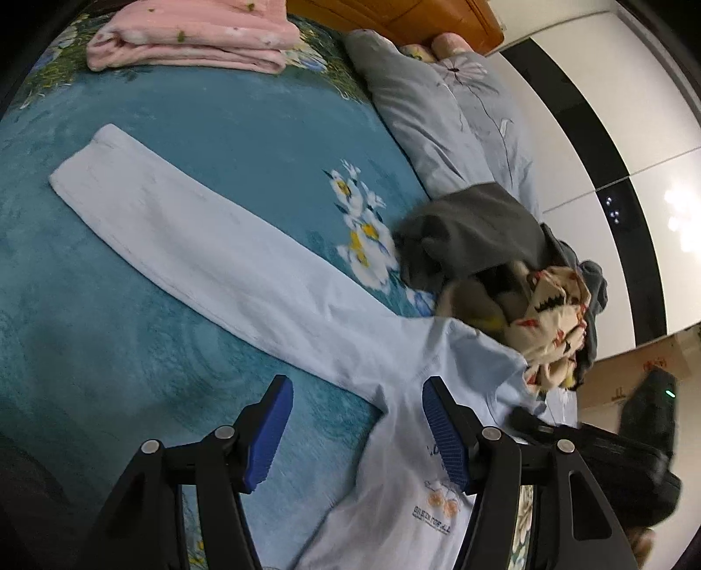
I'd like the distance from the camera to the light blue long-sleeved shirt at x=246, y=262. approximately 20.3 centimeters
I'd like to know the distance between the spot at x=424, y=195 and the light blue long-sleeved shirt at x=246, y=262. approximately 39.8 centimeters
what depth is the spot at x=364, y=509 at approximately 18.7 centimeters
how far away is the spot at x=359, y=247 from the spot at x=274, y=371 approximately 17.7 centimeters
